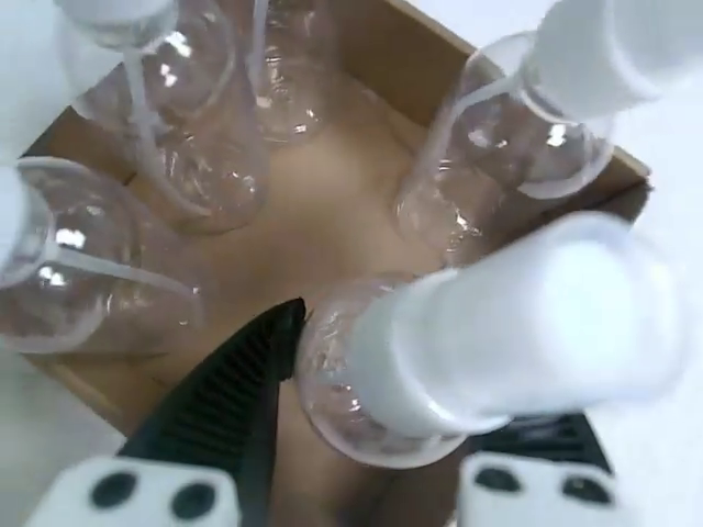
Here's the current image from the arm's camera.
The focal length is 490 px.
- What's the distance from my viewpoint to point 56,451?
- Around 17.4 cm.
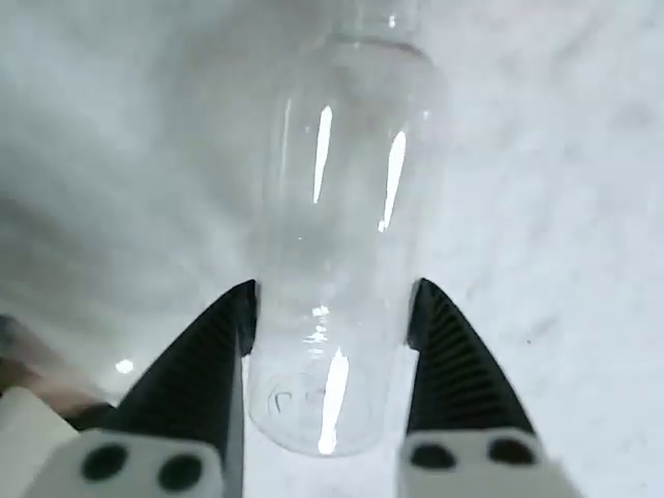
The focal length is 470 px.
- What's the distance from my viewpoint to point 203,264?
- Around 16.4 cm.
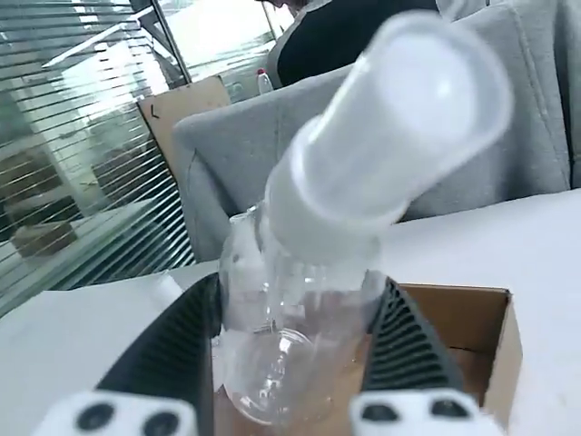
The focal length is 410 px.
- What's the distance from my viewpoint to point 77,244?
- Around 85.6 cm.
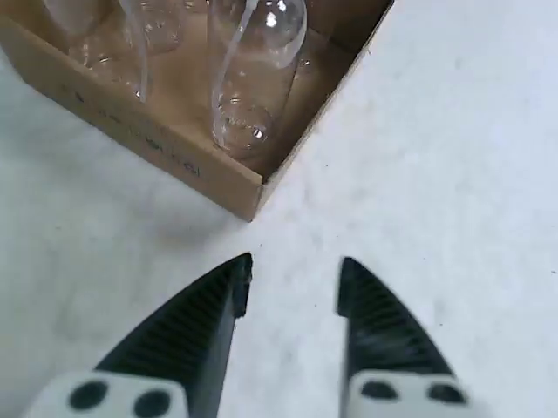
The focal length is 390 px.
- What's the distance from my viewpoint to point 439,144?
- Around 25.9 cm.
